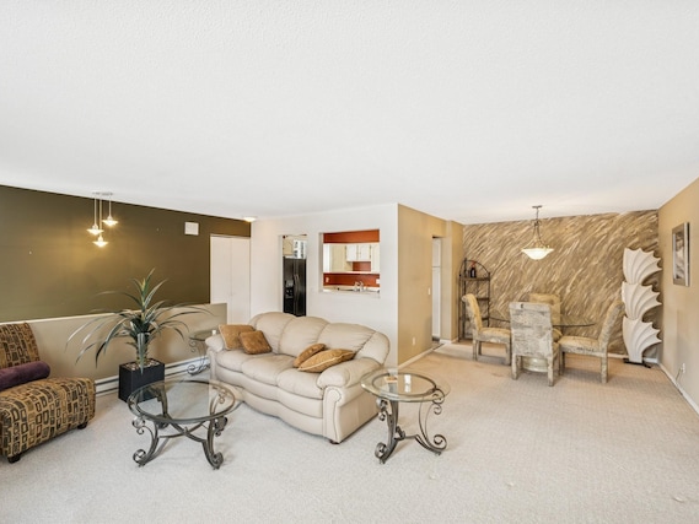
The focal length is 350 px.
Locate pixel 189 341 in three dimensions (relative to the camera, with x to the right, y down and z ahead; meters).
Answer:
(-2.42, 1.21, 5.26)

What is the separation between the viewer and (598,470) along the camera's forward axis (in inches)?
104

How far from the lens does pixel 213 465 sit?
103 inches

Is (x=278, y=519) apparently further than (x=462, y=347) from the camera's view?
No

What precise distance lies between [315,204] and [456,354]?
3456 mm

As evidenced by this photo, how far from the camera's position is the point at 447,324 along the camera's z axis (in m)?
6.83

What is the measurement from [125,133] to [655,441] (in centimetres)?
486

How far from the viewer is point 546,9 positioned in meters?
1.24

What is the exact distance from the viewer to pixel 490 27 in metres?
1.33

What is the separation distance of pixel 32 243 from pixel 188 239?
2015 millimetres

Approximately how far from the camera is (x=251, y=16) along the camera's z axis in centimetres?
124

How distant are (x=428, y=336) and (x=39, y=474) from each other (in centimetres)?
506

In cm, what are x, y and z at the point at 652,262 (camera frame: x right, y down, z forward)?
(442, 0, 524)

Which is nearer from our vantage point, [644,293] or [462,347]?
[644,293]

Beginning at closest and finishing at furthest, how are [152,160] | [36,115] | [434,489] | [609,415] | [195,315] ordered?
1. [36,115]
2. [434,489]
3. [152,160]
4. [609,415]
5. [195,315]

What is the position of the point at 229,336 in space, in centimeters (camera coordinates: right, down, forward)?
(-148, 92, 426)

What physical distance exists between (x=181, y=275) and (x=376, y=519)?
4.74m

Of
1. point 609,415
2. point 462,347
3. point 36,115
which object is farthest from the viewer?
point 462,347

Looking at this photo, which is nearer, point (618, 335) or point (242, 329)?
point (242, 329)

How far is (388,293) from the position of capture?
5113 millimetres

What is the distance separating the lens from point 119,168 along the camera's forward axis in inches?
126

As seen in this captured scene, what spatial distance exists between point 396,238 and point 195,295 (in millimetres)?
3467

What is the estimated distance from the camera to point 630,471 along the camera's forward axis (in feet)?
8.63
